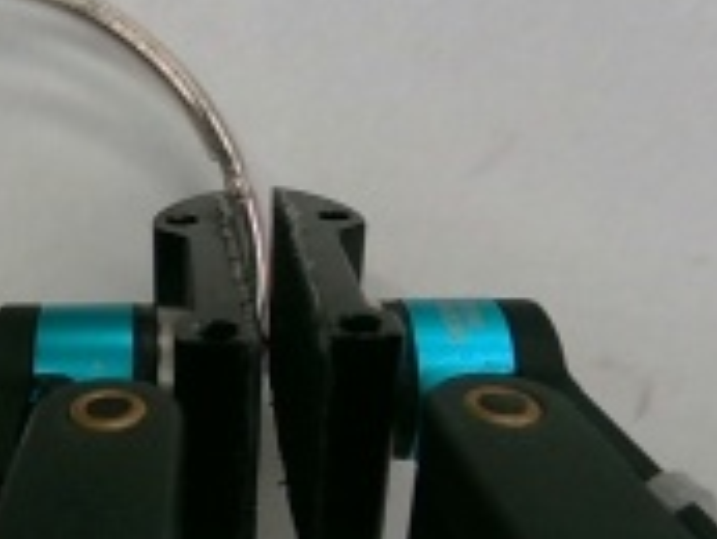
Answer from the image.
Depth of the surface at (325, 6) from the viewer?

The surface at (325, 6) sits about 141 mm away.

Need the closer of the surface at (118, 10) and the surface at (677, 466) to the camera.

The closer one is the surface at (677, 466).

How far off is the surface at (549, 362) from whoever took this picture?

The surface at (549, 362) sits about 87 mm away.

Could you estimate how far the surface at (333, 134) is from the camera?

130 mm from the camera.

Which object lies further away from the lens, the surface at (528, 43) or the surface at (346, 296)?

The surface at (528, 43) is further away.

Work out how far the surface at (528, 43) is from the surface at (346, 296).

I'd say 71 mm.

